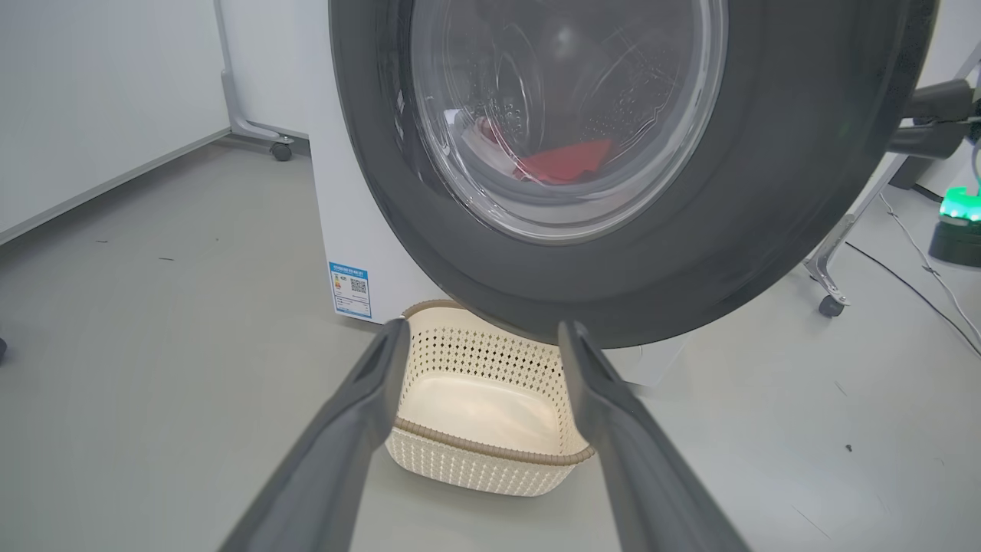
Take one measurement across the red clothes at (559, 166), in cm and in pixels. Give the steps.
Actual size ~ 9.9 cm
Edges: (530, 173), (606, 155)
Size in the image = sqrt((606 - 530)**2 + (173 - 155)**2) = 78 px
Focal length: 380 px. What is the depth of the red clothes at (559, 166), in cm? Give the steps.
Depth = focal length * actual size / size in the image = 380 * 9.9 / 78 = 48.2 cm
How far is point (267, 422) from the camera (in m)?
0.53
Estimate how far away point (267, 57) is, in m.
1.02
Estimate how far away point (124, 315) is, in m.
0.63
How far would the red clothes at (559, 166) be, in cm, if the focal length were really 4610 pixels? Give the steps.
Depth = focal length * actual size / size in the image = 4610 * 9.9 / 78 = 585.1 cm
